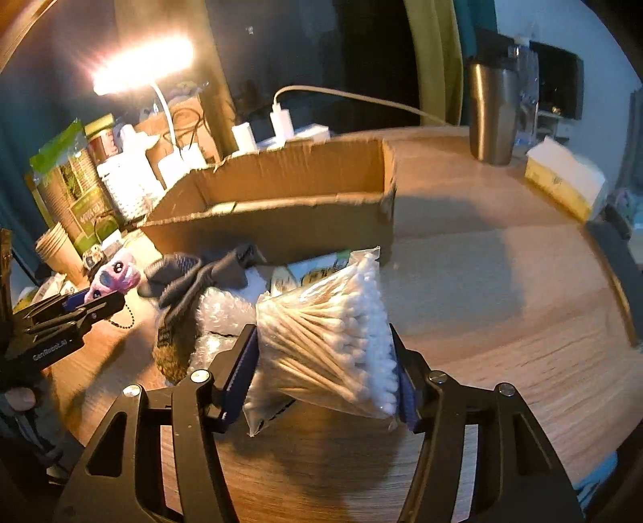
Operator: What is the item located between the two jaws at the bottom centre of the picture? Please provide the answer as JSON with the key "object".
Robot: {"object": "clear plastic bag of cotton swabs"}
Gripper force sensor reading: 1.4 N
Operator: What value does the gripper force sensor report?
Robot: It reports 1.4 N.
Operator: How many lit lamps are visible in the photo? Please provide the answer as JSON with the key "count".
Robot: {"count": 1}
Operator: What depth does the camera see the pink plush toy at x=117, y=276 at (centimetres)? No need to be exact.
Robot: 17
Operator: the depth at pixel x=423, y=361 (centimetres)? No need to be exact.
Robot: 9
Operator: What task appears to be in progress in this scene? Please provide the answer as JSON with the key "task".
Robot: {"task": "picking up and sorting small items on a table near an open cardboard box"}
